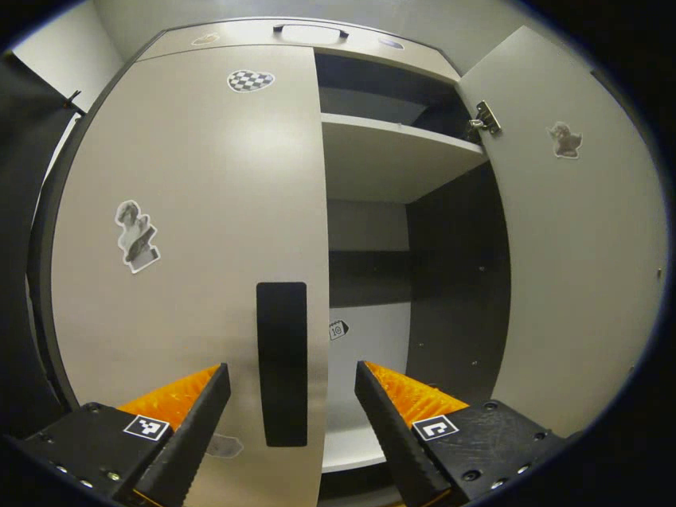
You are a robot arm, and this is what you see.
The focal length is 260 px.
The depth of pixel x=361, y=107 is 38.1 cm.
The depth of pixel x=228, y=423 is 14.6 cm.
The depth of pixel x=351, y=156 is 30.2 cm.
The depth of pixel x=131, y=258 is 14.3 cm.
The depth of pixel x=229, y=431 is 14.5 cm.
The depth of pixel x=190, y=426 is 6.6 cm.
